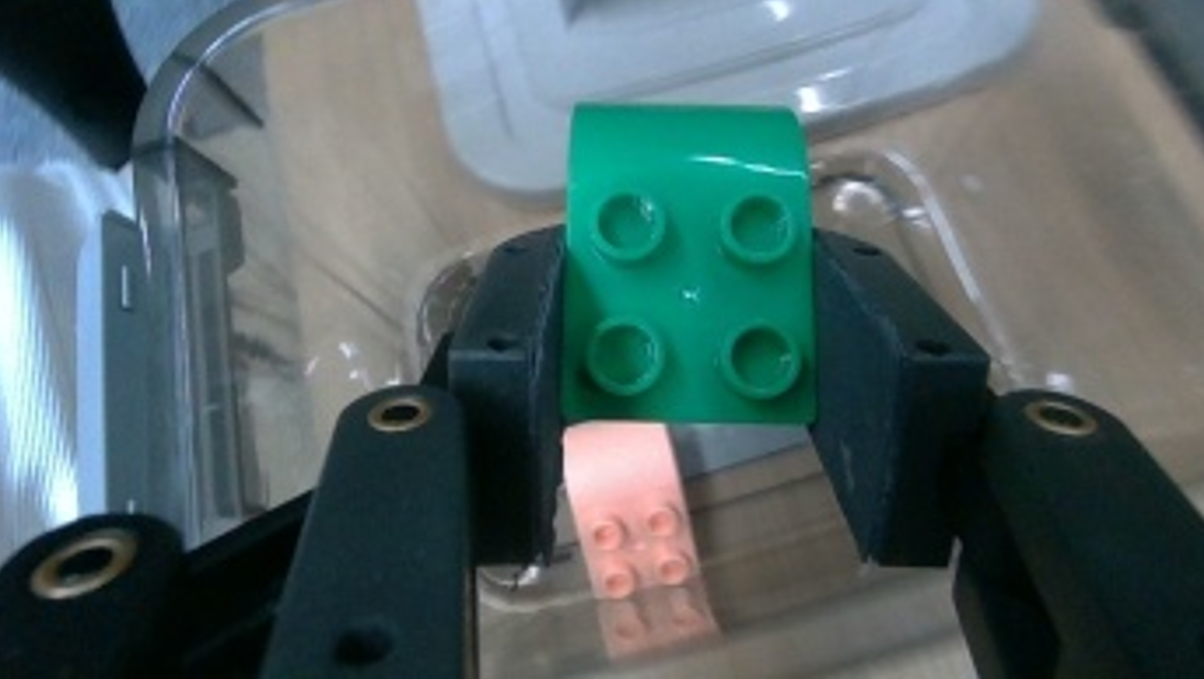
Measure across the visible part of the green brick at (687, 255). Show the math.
Real size ≈ 4.7 cm
Endpoints: (687, 106), (687, 421)
Size in pixels = 421 − 106 = 315 px
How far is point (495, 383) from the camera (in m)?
0.075
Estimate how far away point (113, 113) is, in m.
0.503
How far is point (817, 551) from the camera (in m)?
0.241
